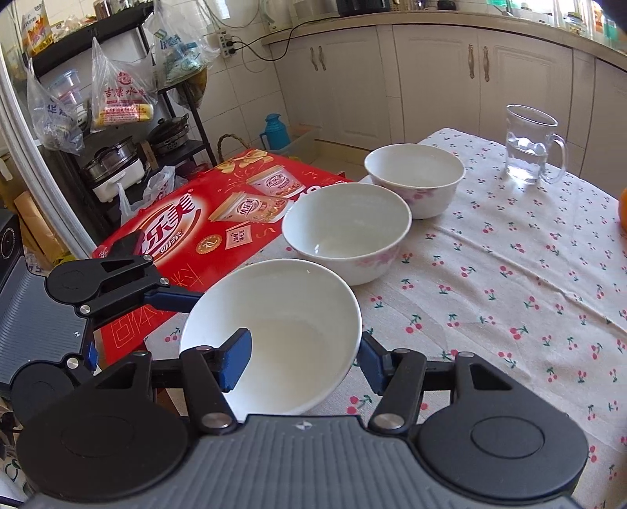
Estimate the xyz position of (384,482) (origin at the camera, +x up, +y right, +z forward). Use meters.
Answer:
(-0.037, 0.014, 0.039)

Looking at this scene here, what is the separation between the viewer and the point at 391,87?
1.089m

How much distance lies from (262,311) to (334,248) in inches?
5.25

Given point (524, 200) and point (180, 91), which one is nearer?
point (524, 200)

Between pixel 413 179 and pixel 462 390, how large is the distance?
0.306 metres

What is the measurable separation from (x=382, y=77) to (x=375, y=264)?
1263 mm

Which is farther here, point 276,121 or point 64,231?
point 276,121

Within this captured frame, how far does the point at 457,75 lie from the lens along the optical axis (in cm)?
82.6

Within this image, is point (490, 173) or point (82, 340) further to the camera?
point (490, 173)

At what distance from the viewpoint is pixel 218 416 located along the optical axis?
0.058 meters

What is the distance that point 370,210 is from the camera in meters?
0.268

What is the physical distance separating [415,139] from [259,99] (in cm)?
95.9

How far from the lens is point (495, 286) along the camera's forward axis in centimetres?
21.8

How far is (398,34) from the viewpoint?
865mm

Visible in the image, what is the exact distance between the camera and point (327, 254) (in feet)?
0.934

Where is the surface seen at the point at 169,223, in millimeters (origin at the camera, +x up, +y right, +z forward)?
(79, -233, 467)

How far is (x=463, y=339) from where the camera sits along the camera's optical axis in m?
0.195

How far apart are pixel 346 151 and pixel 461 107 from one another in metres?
0.766

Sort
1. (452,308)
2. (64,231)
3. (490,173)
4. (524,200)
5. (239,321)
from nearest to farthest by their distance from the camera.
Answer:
(239,321), (452,308), (524,200), (490,173), (64,231)

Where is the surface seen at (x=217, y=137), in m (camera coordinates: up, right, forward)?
(0.753, -0.491, 1.502)

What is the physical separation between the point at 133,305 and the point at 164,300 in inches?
0.86

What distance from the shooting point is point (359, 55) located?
1.076 meters

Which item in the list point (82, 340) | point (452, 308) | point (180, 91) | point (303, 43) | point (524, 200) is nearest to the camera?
point (82, 340)
